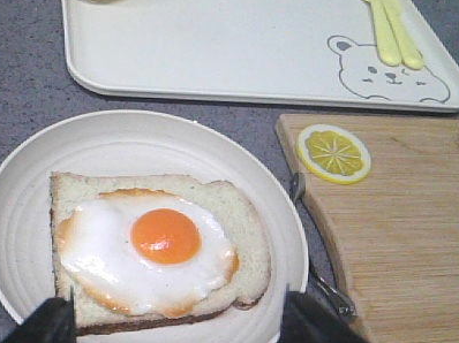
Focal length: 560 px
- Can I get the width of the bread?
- 134 millimeters
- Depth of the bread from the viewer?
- 374 millimeters
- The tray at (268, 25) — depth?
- 552 millimeters
